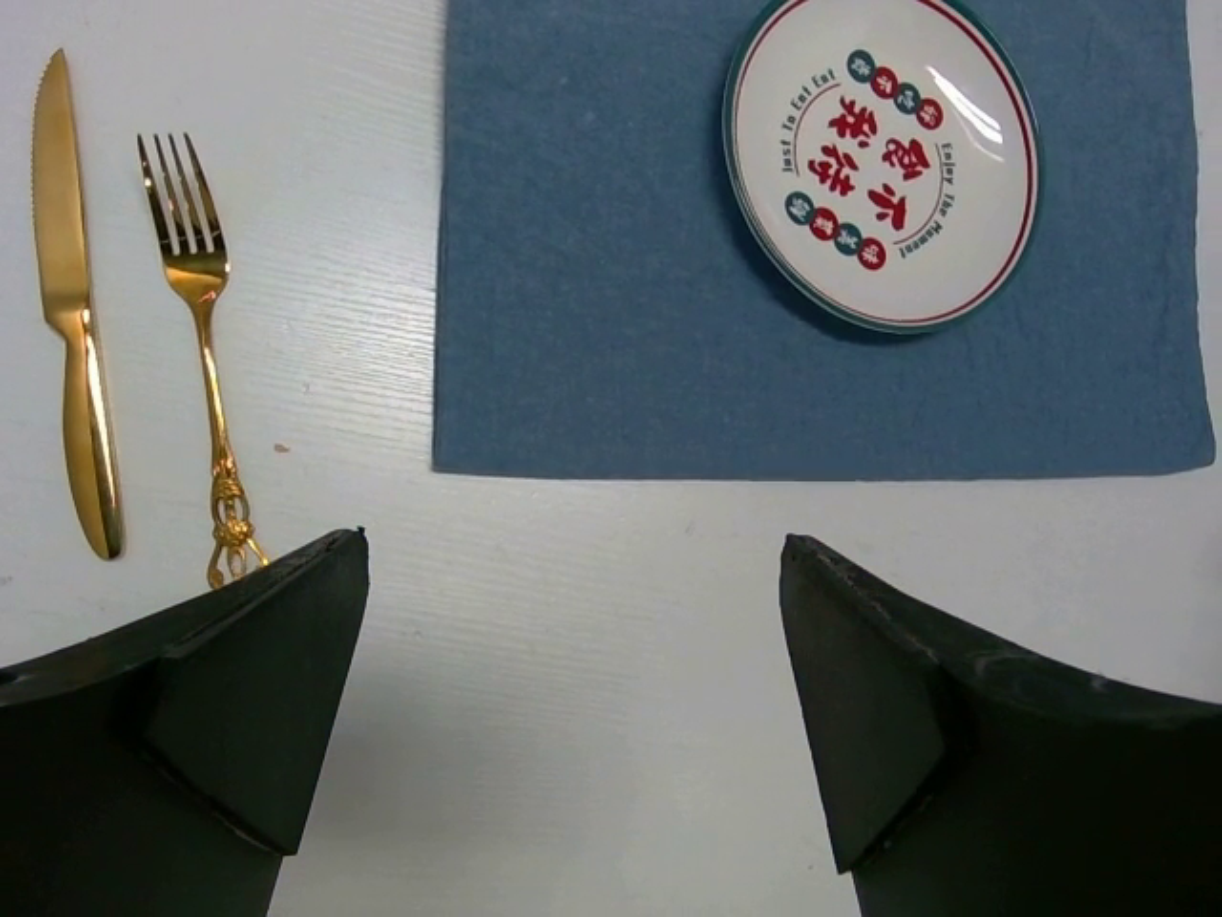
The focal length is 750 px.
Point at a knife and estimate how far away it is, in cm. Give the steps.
Position in the image: (62, 243)
Edge pixels: (42, 79), (100, 555)
Apparent size = √((100 − 42)² + (555 − 79)²) = 480 px
True size ≈ 20.4 cm
Depth = focal length × true size ÷ apparent size = 750 × 20.4 ÷ 480 = 31.9 cm
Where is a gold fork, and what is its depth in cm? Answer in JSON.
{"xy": [193, 253], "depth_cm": 32.9}
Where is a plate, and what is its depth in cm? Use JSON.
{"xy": [881, 123], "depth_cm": 42.0}
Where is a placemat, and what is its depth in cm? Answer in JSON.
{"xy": [625, 339], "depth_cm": 37.8}
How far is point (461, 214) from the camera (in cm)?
35.9
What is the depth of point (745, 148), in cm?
39.0
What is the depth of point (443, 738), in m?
0.349
